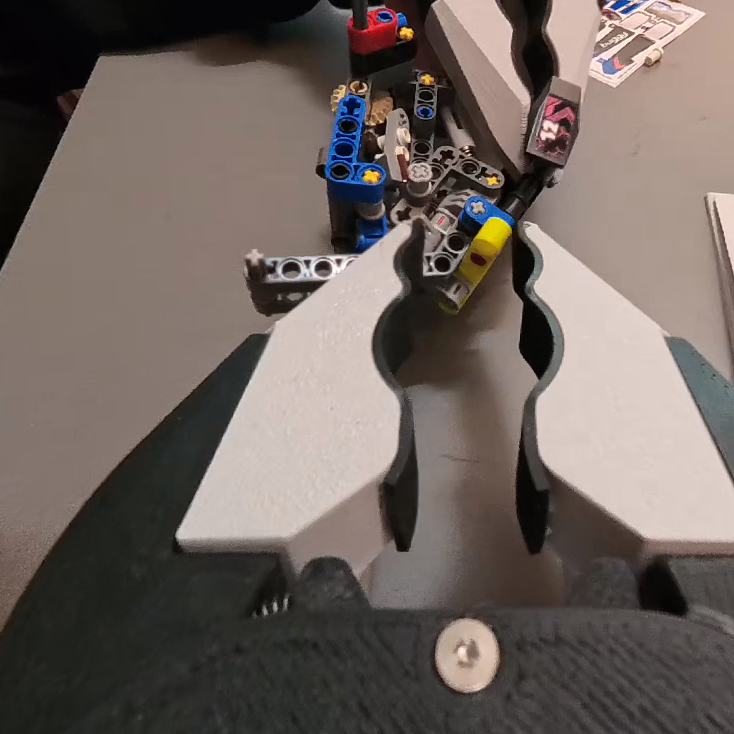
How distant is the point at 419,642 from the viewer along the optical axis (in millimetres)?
56

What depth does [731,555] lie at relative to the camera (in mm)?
60

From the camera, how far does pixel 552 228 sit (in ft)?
0.664

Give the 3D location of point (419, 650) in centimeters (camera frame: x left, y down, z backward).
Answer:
(-0.6, 2.5, -5.5)

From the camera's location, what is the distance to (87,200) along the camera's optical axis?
260 millimetres

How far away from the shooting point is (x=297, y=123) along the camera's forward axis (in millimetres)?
259

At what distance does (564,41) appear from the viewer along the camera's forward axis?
0.155 meters

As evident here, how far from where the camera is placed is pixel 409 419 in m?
0.080

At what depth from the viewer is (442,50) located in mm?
161

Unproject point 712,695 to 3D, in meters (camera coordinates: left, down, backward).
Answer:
(-0.030, 0.028, -0.048)

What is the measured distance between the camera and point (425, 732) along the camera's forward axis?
0.051m
